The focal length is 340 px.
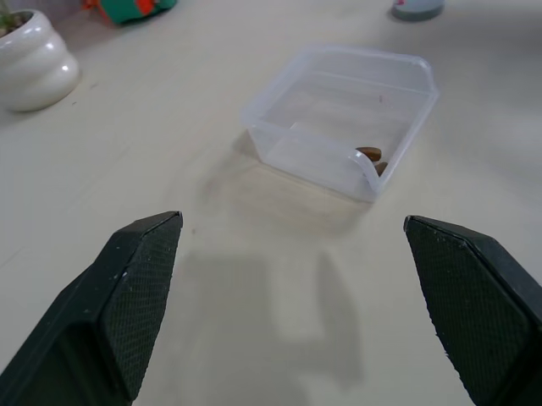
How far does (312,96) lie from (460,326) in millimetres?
249

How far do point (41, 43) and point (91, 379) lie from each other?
1.381ft

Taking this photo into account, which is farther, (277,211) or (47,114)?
(47,114)

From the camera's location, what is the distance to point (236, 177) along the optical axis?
0.845ft

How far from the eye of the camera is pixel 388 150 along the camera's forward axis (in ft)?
0.77

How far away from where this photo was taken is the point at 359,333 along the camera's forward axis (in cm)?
16.4

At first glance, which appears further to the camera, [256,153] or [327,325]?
[256,153]

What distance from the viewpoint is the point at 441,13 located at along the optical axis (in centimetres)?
34.3

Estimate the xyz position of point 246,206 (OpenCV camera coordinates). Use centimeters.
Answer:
(-1.8, 0.2, 23.7)

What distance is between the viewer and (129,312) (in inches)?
2.61

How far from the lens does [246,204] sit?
0.782 feet

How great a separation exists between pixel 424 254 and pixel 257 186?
168 millimetres

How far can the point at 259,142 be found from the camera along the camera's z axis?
0.807 feet

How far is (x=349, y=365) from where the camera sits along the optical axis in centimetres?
15.6

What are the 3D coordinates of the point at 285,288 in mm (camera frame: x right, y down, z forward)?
(8, 48, 190)

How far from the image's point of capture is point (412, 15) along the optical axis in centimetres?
33.8

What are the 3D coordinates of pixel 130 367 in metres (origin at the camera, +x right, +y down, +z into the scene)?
(-0.028, 0.033, 0.066)

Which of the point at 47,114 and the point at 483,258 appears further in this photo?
the point at 47,114

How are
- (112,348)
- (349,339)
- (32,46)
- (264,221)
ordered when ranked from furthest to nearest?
(32,46), (264,221), (349,339), (112,348)

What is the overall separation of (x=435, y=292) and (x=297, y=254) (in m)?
0.12

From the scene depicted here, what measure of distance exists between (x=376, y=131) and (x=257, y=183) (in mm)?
98

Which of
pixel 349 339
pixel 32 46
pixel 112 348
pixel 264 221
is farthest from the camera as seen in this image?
pixel 32 46

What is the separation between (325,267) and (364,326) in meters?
0.04
